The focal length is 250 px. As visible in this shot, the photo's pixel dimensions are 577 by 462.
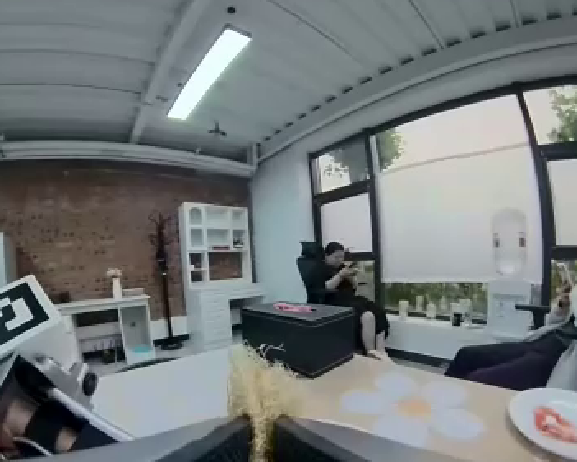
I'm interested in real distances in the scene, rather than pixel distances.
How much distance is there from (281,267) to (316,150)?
64.92 inches

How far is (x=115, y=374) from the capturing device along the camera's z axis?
335mm

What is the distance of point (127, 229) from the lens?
279.7cm

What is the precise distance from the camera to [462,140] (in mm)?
2203

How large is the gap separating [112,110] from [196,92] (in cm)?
114.8

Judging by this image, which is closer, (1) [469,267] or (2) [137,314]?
(1) [469,267]

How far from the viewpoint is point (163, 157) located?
3.002 meters

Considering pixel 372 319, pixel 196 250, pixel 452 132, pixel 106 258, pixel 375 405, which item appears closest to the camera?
pixel 375 405

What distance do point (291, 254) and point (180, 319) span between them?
1754 mm

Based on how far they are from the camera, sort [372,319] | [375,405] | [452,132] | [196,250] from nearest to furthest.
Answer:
[375,405]
[372,319]
[452,132]
[196,250]

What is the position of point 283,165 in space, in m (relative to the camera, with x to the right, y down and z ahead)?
(-0.064, -0.939, 3.609)

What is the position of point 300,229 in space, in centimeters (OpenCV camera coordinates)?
(15.0, -2.4, 329.4)

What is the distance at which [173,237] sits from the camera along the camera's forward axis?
3143 millimetres

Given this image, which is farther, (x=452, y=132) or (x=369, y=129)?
(x=369, y=129)

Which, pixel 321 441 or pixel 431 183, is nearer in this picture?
pixel 321 441

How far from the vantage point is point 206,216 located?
3.420 m

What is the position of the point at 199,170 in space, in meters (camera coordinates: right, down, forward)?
(-1.278, -0.930, 3.589)

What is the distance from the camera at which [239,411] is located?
8.9 centimetres

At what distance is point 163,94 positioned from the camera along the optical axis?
91.83 inches

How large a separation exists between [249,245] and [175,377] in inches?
136.34

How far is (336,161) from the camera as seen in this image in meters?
3.262

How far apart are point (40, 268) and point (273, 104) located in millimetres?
3279

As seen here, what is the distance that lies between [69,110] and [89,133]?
491 mm
